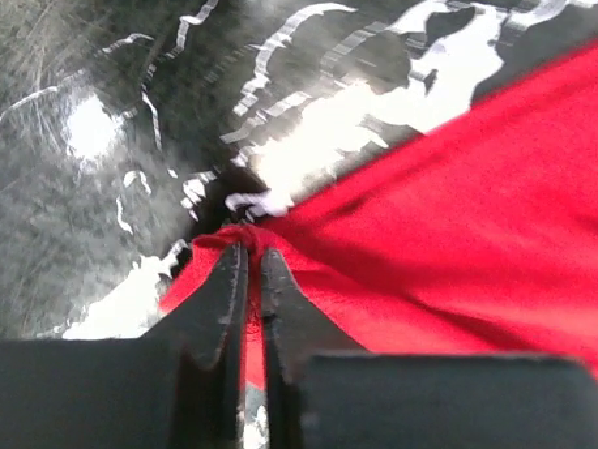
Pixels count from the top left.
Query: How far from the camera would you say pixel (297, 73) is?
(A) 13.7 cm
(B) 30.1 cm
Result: A
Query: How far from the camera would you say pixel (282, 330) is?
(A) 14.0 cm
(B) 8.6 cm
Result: B
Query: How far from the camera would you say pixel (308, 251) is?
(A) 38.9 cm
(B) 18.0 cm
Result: B
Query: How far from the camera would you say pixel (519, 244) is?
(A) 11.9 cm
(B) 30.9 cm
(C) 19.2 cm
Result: C
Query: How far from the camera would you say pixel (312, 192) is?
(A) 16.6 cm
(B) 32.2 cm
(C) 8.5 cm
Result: A
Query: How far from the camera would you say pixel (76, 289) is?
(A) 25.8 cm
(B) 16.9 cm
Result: B
